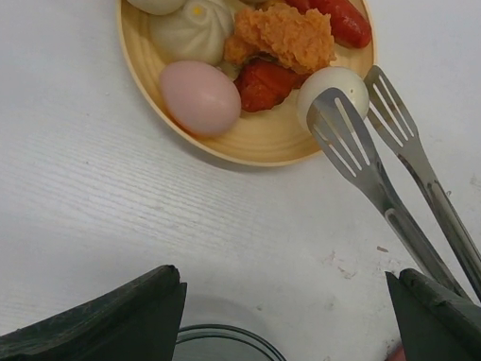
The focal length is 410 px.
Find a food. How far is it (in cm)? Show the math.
Position in the image: (199, 92)
Opposite edges: (168, 65), (230, 127)
Apparent size = √((230 - 168)² + (127 - 65)²) = 88 px
Real size ≈ 5.8 cm
Depth = focal length × real size / apparent size = 410 × 5.8 / 88 = 27.0 cm
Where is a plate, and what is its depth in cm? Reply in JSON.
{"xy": [266, 143], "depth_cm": 32.5}
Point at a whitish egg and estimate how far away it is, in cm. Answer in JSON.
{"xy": [338, 77], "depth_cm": 26.0}
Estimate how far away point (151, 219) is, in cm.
30.0
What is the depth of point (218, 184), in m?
0.319
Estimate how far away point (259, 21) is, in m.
0.280
